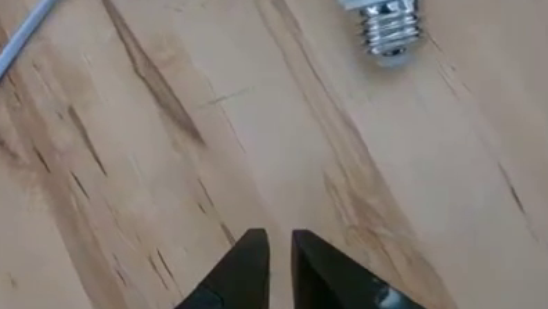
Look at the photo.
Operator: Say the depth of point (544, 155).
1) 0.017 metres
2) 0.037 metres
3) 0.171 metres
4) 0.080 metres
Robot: 3
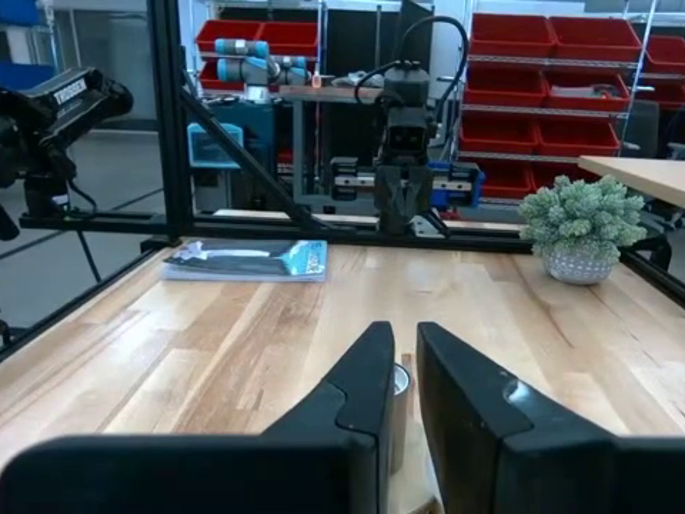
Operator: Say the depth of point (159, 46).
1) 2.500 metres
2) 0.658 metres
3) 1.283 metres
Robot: 2
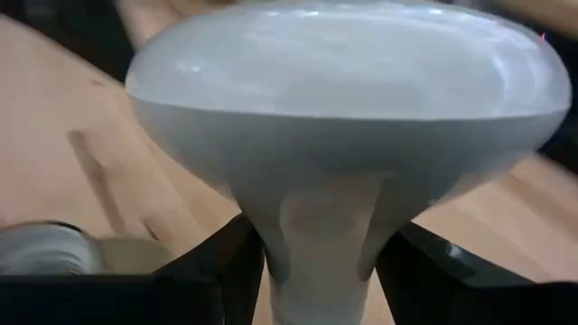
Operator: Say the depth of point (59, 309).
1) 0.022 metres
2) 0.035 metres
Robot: 2
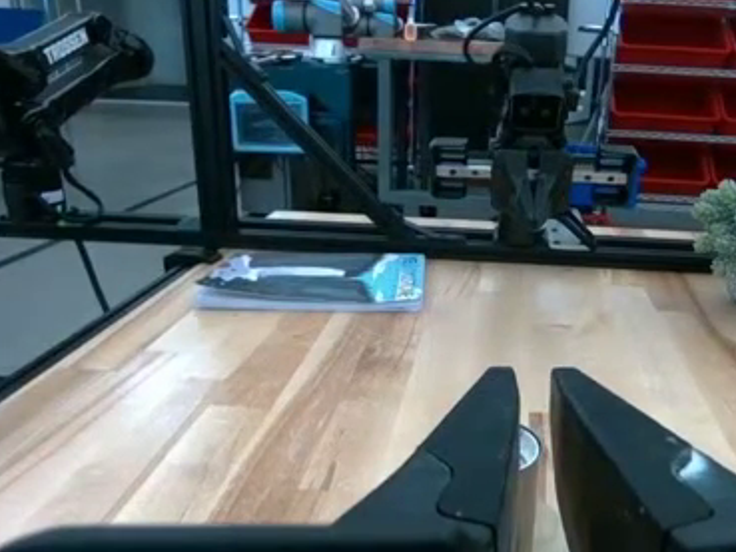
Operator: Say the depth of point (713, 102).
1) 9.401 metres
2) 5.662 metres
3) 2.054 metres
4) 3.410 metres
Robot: 3
